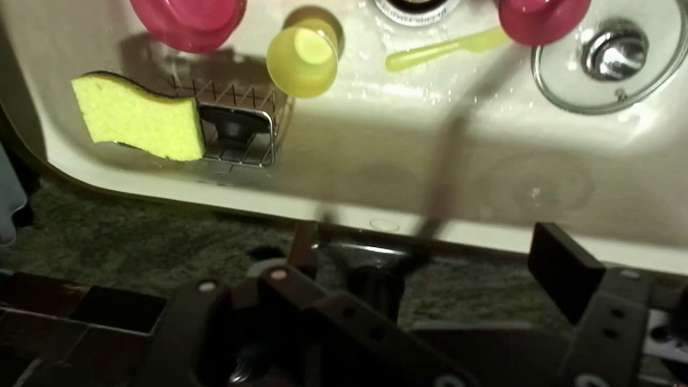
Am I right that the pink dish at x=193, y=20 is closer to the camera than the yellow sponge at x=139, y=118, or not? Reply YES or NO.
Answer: NO.
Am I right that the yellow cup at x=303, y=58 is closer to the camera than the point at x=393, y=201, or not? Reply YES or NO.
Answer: NO.
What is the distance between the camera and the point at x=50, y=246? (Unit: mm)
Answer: It's about 466mm away.
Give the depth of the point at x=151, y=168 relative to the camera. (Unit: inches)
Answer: The camera is 16.7in from the point at x=151, y=168.
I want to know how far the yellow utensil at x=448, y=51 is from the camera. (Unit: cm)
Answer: Somewhere near 46.9cm.
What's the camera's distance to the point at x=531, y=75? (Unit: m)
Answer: About 0.467m.
